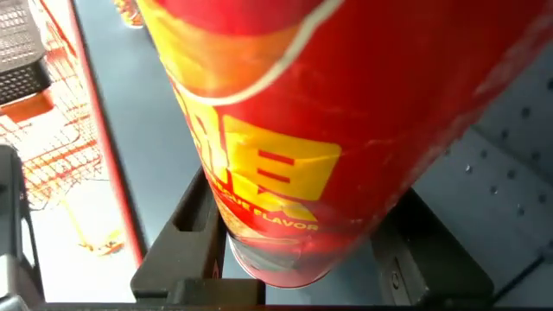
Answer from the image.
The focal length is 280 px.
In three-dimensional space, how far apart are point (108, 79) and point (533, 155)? 49.3 centimetres.
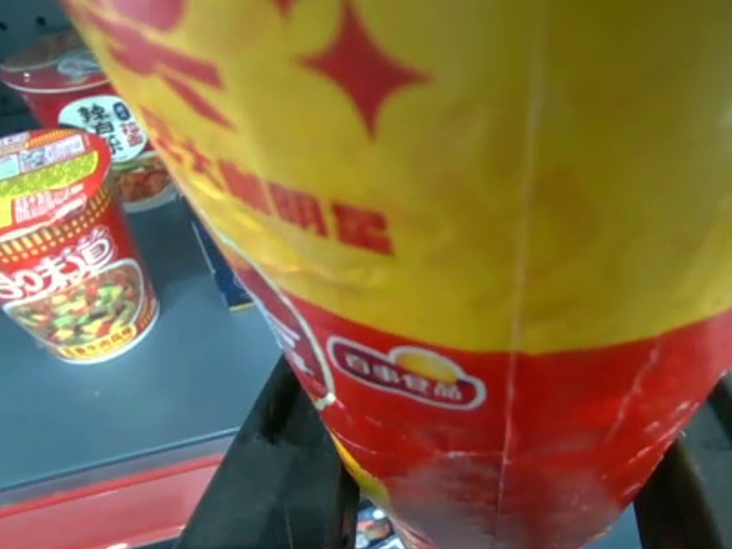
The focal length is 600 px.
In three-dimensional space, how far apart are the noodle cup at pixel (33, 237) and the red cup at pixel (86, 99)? 13.1 centimetres.
